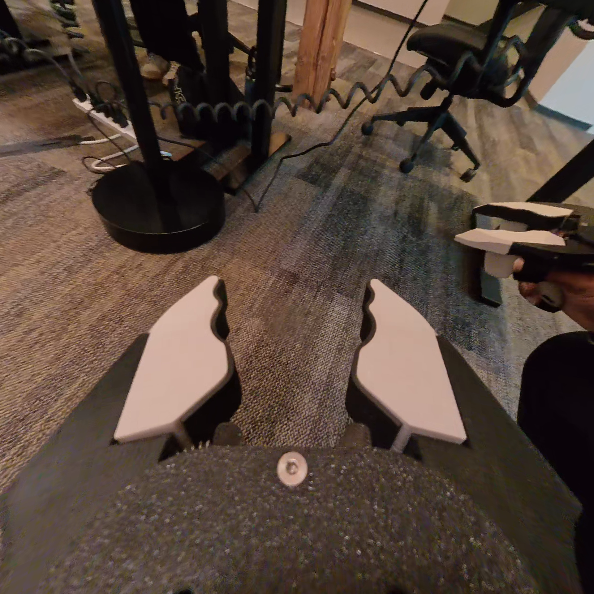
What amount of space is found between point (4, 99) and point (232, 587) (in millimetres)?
1753

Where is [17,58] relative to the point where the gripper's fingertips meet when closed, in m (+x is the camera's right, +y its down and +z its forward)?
(-1.285, -1.090, 1.004)

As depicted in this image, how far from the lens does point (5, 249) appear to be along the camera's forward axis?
66.0 cm

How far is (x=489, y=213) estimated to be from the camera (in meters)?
0.323

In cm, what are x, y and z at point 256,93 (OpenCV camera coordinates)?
(-14.5, -72.9, 89.3)

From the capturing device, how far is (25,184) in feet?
2.613

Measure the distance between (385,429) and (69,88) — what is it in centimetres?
183.3

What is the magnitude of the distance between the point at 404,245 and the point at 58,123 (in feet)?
4.812

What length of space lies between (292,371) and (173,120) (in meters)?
1.288

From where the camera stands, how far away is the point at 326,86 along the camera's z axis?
1433 millimetres

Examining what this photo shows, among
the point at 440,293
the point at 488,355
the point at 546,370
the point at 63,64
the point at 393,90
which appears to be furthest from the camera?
the point at 393,90

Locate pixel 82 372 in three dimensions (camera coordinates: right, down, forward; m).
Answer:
(-0.465, 0.165, 0.540)

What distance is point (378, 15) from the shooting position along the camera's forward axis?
2.841m

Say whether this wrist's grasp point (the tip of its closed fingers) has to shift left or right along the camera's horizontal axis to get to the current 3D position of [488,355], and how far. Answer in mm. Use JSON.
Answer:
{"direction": "right", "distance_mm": 600}

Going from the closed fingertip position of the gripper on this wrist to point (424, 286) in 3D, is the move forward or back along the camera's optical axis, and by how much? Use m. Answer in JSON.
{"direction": "forward", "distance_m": 0.744}

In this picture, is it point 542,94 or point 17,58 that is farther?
point 542,94

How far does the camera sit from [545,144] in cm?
205.2

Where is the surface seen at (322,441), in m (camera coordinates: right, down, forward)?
(0.058, 0.324, 0.558)

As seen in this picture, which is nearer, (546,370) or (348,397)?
(348,397)

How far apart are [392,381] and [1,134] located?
1.500 m

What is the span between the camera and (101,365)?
1.822 ft

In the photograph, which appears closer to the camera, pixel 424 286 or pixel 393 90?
pixel 424 286

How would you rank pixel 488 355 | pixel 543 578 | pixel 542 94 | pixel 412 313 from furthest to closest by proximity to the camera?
pixel 542 94 → pixel 488 355 → pixel 412 313 → pixel 543 578

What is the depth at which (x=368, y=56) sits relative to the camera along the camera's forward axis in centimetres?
256.9

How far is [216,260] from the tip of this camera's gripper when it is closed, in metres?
0.686

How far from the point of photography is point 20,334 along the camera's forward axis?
558 mm

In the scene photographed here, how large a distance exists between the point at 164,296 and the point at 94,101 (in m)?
0.644
